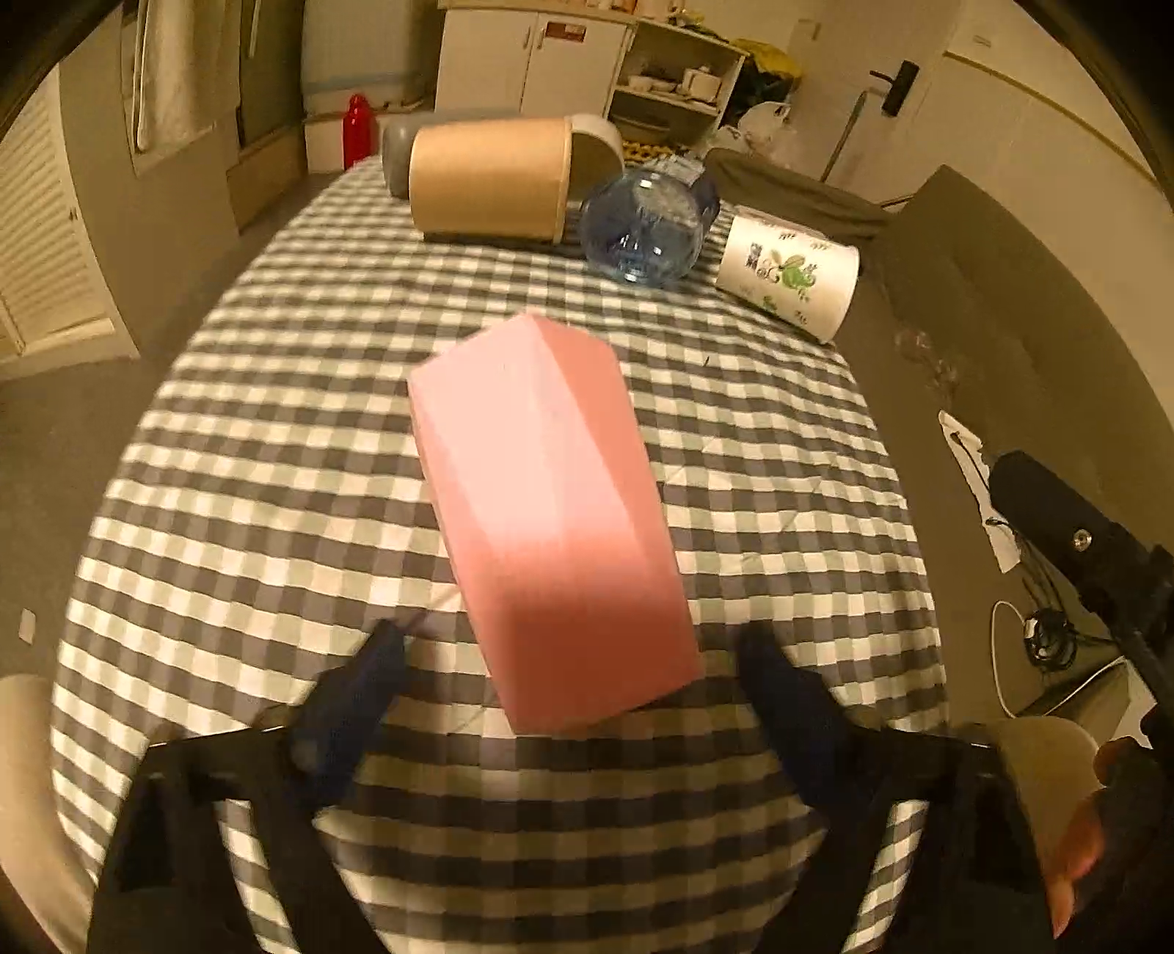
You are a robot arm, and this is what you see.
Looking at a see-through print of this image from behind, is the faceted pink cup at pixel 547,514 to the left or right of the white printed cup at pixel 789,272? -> right
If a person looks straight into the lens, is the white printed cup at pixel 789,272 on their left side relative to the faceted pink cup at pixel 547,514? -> yes
